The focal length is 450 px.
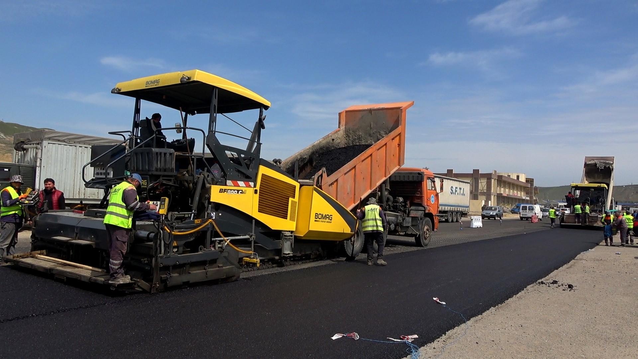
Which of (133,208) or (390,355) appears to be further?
(133,208)

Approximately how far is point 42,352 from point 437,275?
20.1 feet

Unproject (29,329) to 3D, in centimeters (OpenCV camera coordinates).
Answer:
(-256, 133, 401)

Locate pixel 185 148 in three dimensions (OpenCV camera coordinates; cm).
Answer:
(-192, -45, 651)

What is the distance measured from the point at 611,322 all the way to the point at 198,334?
4.62 m

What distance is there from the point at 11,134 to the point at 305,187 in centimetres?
6687

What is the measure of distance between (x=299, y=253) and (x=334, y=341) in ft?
13.1

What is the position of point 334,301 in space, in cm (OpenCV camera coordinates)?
(19, 152, 564)

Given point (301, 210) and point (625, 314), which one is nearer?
point (625, 314)

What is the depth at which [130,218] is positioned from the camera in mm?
5121

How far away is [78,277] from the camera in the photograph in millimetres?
5238

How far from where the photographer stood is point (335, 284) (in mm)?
6688

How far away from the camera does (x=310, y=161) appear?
1049 cm

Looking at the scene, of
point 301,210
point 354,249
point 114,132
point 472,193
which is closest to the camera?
point 114,132

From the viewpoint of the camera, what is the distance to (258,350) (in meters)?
3.79

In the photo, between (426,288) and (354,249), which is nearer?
(426,288)

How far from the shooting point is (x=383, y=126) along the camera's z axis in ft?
36.5

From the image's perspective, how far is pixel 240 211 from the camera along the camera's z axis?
6473mm

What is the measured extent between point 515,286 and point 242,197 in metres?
4.48

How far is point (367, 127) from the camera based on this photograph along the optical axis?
11.3 m

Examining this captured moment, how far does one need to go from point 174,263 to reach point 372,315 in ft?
7.82

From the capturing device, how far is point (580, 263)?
1012cm

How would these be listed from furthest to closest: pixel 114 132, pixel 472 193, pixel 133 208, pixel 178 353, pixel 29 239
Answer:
pixel 472 193 → pixel 29 239 → pixel 114 132 → pixel 133 208 → pixel 178 353
